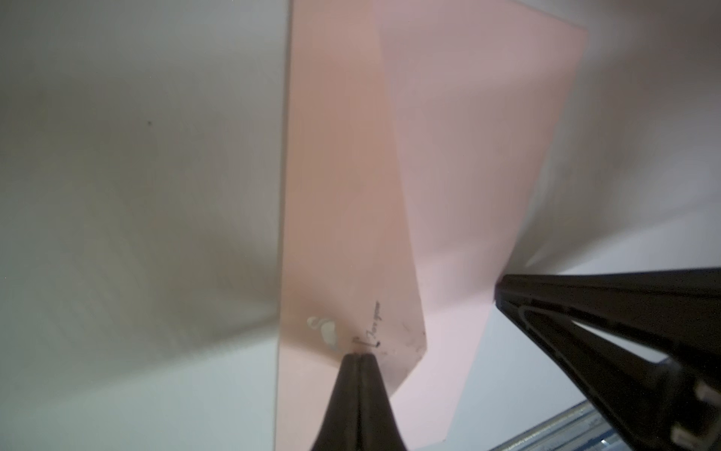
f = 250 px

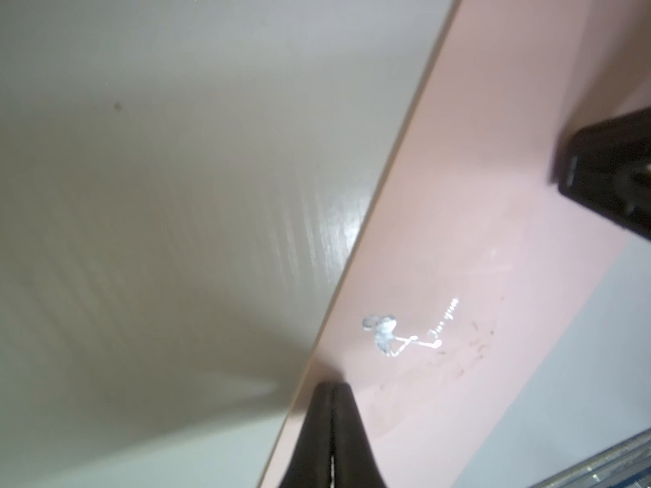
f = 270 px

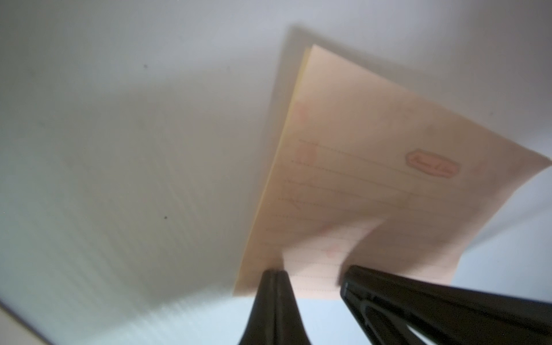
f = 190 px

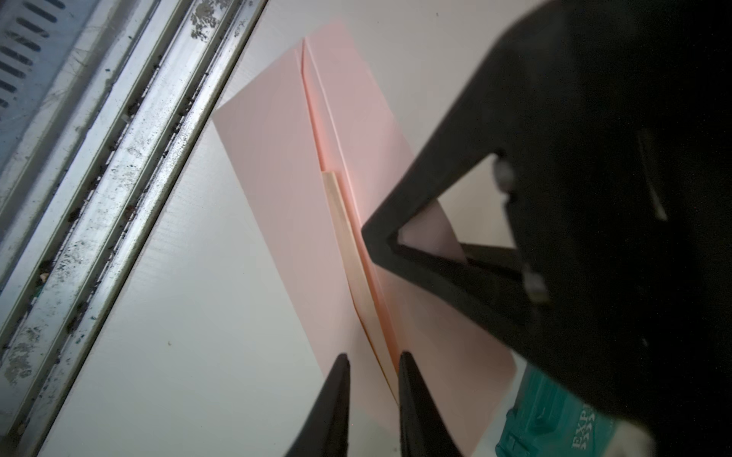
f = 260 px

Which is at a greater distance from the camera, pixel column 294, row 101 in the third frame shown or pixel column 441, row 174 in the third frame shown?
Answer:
Pixel column 441, row 174 in the third frame shown.
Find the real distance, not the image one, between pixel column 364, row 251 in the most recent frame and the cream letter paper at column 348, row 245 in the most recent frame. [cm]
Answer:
0.8 cm.
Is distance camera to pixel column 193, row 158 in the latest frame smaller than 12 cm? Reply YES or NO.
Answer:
NO.
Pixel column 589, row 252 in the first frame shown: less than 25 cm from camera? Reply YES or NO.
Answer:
YES.
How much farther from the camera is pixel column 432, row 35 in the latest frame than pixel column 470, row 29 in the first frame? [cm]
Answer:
21.4 cm.
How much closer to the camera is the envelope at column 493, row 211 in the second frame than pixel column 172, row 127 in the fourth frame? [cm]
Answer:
13.9 cm.
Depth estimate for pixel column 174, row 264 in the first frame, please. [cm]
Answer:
8.5 cm.
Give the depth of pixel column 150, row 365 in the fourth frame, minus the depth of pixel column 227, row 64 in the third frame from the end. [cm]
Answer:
17.2 cm.
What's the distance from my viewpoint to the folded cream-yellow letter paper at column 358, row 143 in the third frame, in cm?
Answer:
8.4 cm.
